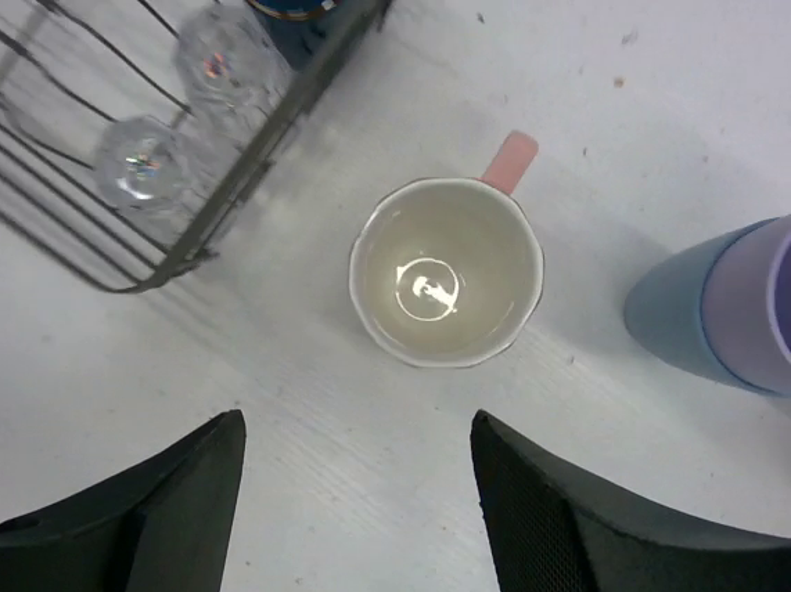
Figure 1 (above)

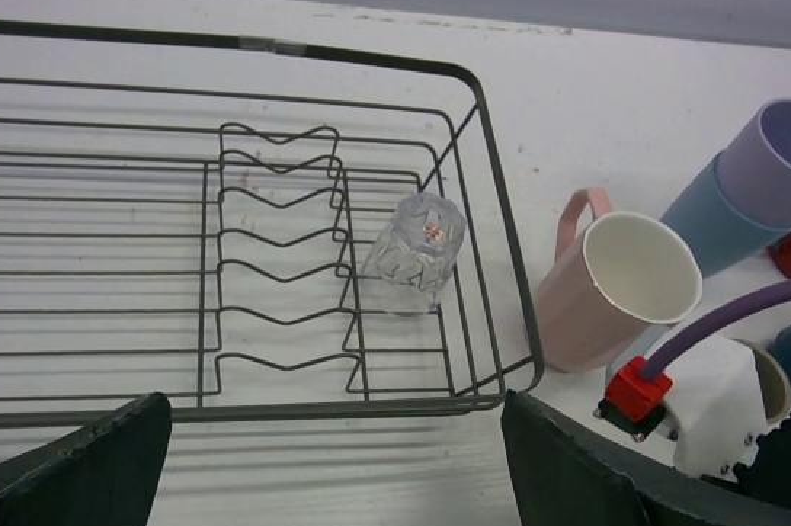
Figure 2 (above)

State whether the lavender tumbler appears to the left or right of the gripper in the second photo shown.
right
